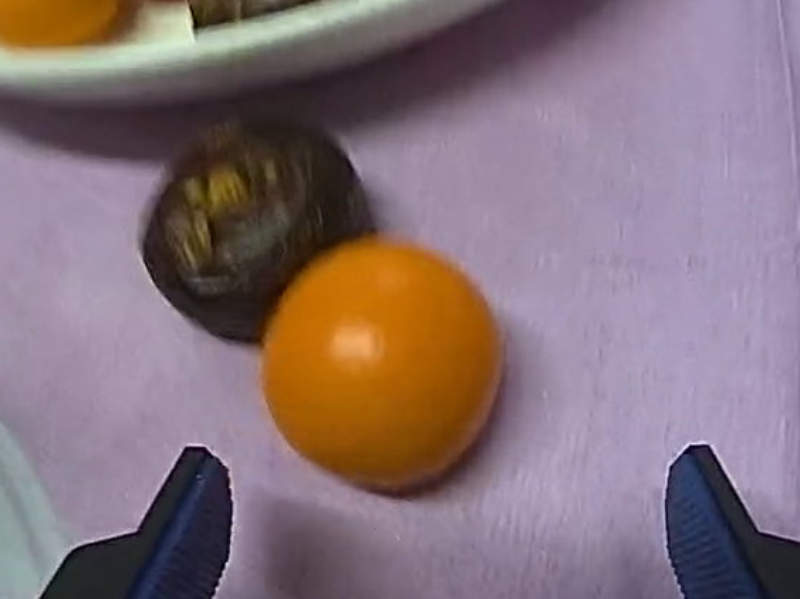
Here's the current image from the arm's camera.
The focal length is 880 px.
object width the orange tomato at (380, 362) (centimeters):
3.7
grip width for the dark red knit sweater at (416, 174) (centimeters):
not in the image
